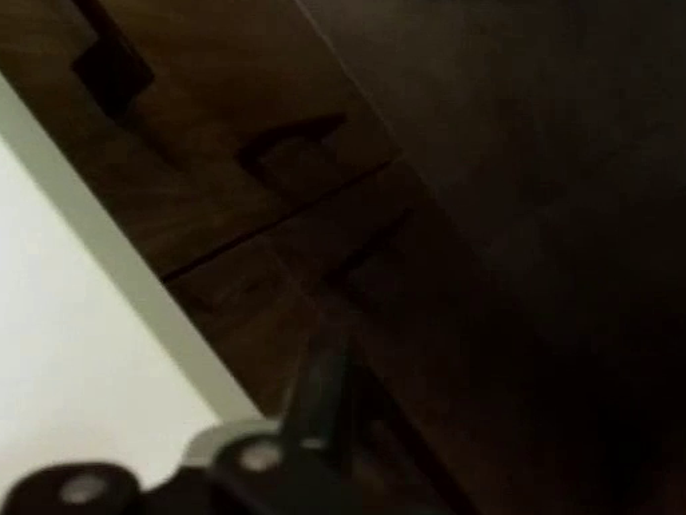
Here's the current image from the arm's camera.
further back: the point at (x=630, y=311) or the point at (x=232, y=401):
The point at (x=630, y=311)
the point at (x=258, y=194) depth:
0.69m
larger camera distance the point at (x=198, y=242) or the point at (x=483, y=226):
The point at (x=483, y=226)
